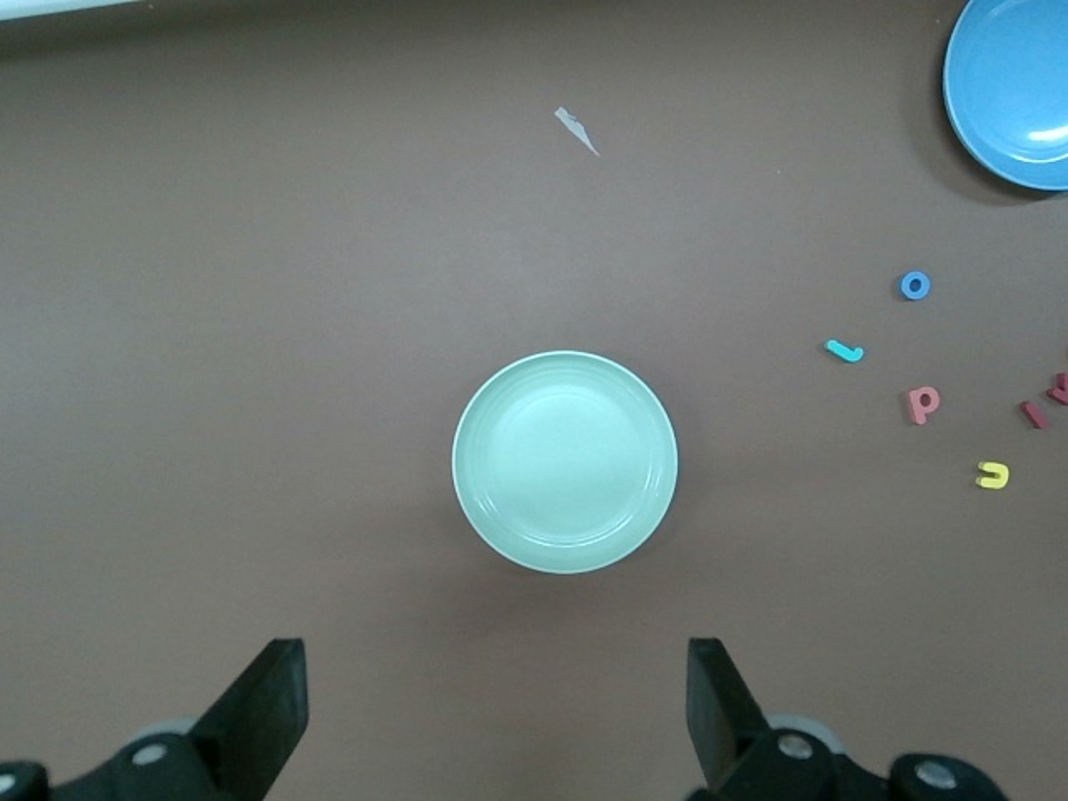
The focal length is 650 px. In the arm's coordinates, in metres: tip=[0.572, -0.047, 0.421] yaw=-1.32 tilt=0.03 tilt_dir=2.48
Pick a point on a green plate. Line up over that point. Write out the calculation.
Green plate: pixel (564, 454)
Going straight down, the gripper lands at: (540, 425)
Error right in the picture ≈ 0.021 m
Error up in the picture ≈ -0.026 m
Picture right, in the arm's axes = (cos(yaw), sin(yaw)) = (cos(-1.32), sin(-1.32)) = (0.248, -0.969)
Picture up, in the arm's axes = (-sin(yaw), cos(yaw)) = (0.969, 0.248)
Move = error right · picture right + error up · picture up = 0.021 · (0.248, -0.969) + (-0.026) · (0.969, 0.248) = (-0.020, -0.027) m
New position = tip + move = (0.572, -0.047) + (-0.020, -0.027) = (0.552, -0.074) m
Distance to move = √((-0.020)² + (-0.027)²) = 0.034 m
Lined up before the move (within 0.02 m)? 0.034 ≥ 0.02, so no
